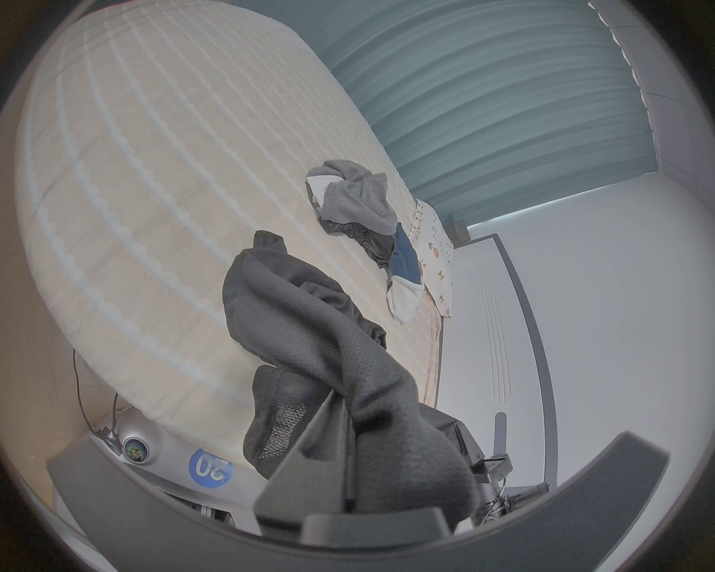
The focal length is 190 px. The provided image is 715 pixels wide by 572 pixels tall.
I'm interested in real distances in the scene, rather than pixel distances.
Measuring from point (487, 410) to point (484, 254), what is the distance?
3.074 ft

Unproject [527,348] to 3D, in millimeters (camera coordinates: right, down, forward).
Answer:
(662, 243, 572)

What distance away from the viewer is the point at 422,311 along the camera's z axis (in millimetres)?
813

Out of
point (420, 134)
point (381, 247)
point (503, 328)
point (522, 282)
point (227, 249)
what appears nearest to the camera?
point (227, 249)

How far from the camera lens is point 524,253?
36.39 inches

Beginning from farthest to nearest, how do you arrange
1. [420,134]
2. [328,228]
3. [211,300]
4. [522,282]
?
[420,134] > [522,282] > [328,228] > [211,300]

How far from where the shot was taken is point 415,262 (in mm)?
571

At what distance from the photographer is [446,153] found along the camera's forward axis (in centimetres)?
119.4

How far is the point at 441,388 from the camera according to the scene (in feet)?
2.236

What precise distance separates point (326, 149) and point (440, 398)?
0.973m

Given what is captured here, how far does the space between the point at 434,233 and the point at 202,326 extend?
101.3 cm

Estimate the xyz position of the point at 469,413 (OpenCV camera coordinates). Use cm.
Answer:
(40.0, 45.1, 54.4)

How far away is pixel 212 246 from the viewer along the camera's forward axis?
234 millimetres

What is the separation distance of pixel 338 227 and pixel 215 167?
277 millimetres

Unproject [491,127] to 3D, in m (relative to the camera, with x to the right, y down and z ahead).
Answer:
(0.945, -1.111, 0.938)

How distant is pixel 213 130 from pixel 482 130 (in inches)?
62.56

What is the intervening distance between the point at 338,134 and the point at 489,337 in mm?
1027

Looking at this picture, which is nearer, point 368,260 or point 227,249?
point 227,249

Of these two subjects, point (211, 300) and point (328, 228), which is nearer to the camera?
point (211, 300)

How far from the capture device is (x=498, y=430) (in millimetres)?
439

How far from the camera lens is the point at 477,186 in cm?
129.3

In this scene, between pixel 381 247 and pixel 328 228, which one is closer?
pixel 328 228

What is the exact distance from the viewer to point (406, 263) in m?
0.562
